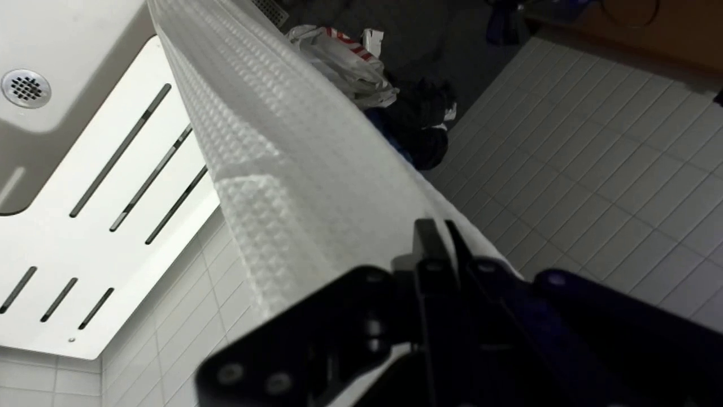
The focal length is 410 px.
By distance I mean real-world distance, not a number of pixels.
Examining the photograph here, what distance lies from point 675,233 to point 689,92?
0.481m

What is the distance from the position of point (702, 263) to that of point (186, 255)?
4.907ft

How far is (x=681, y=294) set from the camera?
1.226m

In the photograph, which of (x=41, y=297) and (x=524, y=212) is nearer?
(x=41, y=297)

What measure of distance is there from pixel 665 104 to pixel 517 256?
71.3 cm

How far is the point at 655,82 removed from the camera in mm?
1449

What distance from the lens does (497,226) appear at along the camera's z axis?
1668mm

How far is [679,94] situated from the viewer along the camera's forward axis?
1387 mm

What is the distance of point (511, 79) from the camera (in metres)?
1.855

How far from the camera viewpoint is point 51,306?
1.032 m

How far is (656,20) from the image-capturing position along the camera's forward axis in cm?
140.0

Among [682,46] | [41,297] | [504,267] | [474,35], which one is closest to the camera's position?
[504,267]

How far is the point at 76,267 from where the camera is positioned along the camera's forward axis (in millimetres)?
1000

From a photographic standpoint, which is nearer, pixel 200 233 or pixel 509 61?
pixel 200 233

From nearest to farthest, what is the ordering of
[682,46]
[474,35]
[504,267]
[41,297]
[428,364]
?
[428,364], [504,267], [41,297], [682,46], [474,35]

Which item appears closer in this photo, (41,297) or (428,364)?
(428,364)

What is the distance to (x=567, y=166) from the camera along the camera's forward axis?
1563 millimetres

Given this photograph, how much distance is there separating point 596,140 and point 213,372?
1715 millimetres

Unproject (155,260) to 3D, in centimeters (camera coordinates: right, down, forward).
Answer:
(-55.2, 15.0, 110.2)

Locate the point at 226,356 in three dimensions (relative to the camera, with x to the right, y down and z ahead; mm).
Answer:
(-29, 32, 87)

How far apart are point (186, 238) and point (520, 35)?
1593 mm

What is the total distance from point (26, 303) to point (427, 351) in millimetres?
1222

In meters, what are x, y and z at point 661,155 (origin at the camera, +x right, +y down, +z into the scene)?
(0.985, -0.162, 1.367)
